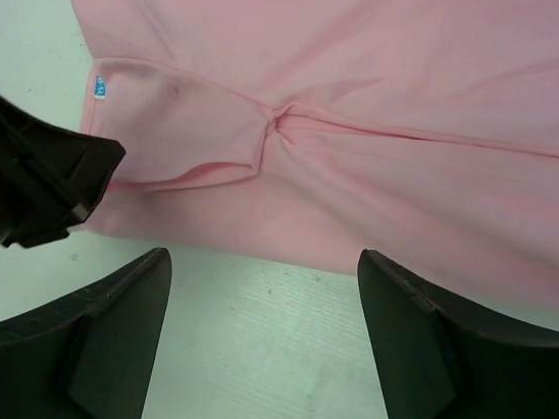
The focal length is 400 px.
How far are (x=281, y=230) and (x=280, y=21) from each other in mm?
164

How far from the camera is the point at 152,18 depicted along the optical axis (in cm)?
34.8

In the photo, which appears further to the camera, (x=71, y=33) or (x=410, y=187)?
(x=71, y=33)

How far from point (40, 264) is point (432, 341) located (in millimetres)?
406

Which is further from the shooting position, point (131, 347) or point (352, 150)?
point (352, 150)

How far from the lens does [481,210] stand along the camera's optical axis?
0.270 metres

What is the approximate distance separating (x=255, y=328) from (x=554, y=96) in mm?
262

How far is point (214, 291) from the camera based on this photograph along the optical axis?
12.95 inches

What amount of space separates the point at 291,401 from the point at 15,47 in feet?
1.421

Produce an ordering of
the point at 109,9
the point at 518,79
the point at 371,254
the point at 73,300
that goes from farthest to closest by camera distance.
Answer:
the point at 109,9, the point at 518,79, the point at 371,254, the point at 73,300

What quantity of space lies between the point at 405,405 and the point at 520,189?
215mm

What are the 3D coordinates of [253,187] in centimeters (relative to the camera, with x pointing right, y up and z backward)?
(-2.1, 1.8, -31.8)

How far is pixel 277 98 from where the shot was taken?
31.1 cm

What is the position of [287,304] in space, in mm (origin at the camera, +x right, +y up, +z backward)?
(6, -73, -311)

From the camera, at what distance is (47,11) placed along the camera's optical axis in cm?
38.7

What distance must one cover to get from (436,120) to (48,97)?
1.172 ft

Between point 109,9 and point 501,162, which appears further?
point 109,9

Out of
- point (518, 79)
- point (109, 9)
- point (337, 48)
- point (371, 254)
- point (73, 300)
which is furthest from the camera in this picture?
point (109, 9)

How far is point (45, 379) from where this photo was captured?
0.220 ft

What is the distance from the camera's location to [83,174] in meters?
0.255

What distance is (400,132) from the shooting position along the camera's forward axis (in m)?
0.284

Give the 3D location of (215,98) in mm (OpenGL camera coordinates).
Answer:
(-53, 92, -328)

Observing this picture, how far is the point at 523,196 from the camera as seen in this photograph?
0.262 meters
